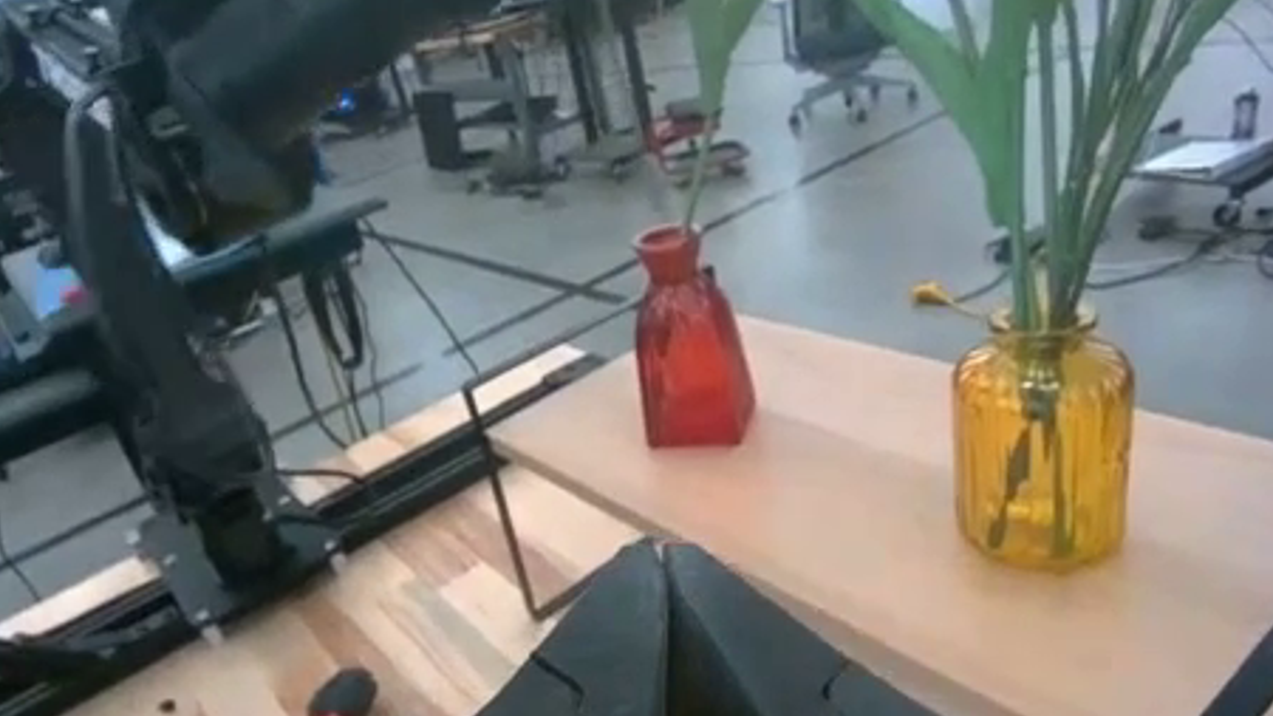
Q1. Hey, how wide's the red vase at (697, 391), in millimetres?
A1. 54mm.

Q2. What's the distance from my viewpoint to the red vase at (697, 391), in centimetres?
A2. 48.1cm.

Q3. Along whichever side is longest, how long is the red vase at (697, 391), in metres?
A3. 0.112m.

